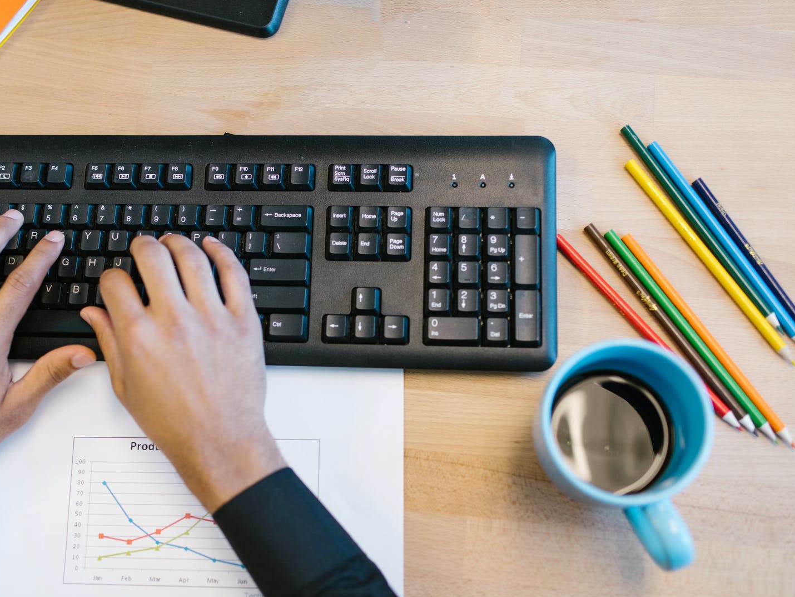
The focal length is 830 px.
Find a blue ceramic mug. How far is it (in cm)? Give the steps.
Position in the image: (681, 446)
Edges: (612, 341), (675, 570)
Apparent span = sqrt((675 - 612)**2 + (570 - 341)**2) = 238 px
Actual span ~ 13.7 cm
Distance from the camera = focal length * actual span / apparent span = 830 * 13.7 / 238 = 47.8 cm
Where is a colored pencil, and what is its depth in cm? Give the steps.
Position in the image: (710, 339)
Edges: (626, 235), (794, 448)
Apparent span = sqrt((794 - 626)**2 + (448 - 235)**2) = 271 px
Actual span ~ 18.1 cm
Distance from the camera = focal length * actual span / apparent span = 830 * 18.1 / 271 = 55.4 cm
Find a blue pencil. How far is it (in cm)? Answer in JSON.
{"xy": [729, 247], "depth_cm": 56.2}
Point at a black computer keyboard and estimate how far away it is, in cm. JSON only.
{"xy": [290, 235], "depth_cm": 55.4}
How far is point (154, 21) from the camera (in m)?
0.636
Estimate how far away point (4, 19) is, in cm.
63.8
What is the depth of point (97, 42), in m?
0.638
